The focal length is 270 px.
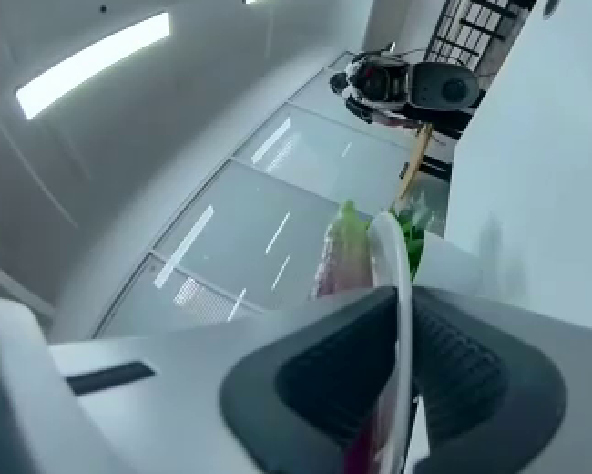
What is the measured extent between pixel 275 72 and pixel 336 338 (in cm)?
422.7

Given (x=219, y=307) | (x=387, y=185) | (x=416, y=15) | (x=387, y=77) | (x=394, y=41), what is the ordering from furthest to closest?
1. (x=394, y=41)
2. (x=416, y=15)
3. (x=387, y=185)
4. (x=219, y=307)
5. (x=387, y=77)

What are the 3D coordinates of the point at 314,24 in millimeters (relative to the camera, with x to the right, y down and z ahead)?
(42, -3475, 3819)

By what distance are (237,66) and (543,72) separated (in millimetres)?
4074

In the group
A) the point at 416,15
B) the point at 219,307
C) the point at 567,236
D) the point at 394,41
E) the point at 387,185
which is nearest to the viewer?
the point at 567,236

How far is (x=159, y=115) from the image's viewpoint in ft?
10.032

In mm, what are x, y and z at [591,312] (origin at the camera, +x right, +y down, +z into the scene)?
(203, 76, 130)

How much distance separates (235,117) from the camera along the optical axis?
321.8 cm

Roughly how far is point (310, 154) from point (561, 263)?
291.5 cm

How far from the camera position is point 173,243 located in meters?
2.561

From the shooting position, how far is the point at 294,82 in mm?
3479

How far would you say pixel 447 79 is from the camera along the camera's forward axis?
4.529 ft

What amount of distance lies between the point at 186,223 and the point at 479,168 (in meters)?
2.581

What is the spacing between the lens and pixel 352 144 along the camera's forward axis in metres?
2.978

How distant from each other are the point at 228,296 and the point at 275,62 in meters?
3.253

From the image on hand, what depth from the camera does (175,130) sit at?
3.148 metres

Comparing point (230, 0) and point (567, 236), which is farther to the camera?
point (230, 0)

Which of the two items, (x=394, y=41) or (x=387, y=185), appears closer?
(x=387, y=185)

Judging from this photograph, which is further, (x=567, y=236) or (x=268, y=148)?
(x=268, y=148)

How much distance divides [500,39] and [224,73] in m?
3.820

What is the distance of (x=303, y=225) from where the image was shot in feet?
8.480

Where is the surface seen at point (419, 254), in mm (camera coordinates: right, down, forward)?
(159, 29, 345)

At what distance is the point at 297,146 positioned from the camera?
298.0cm
